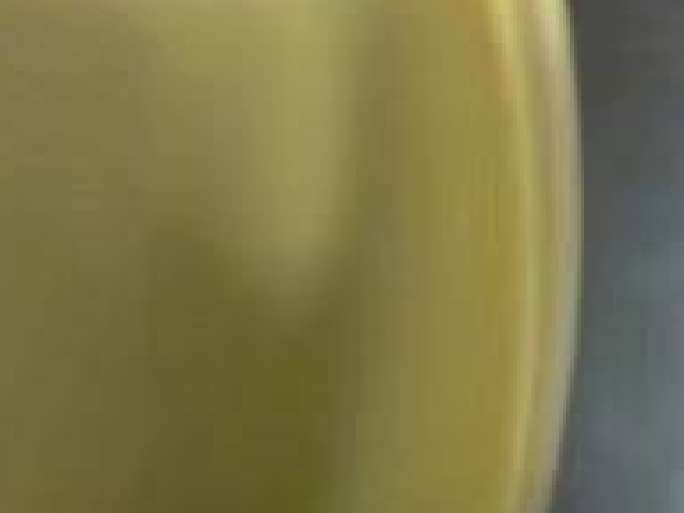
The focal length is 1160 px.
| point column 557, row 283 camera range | 3.8 inches |
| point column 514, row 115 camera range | 3.7 inches |
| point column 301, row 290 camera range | 3.8 inches |
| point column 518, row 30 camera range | 3.6 inches |
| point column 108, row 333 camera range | 3.8 inches |
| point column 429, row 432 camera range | 3.9 inches |
